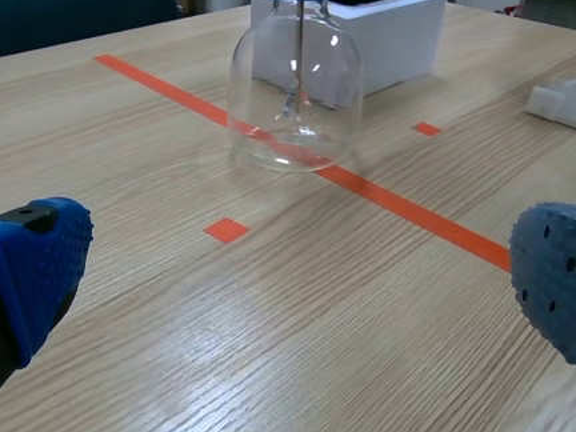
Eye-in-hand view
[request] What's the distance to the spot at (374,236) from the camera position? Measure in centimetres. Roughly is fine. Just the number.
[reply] 31
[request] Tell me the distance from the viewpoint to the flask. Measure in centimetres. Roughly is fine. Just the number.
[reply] 32
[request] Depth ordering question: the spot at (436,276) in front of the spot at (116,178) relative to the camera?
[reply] yes
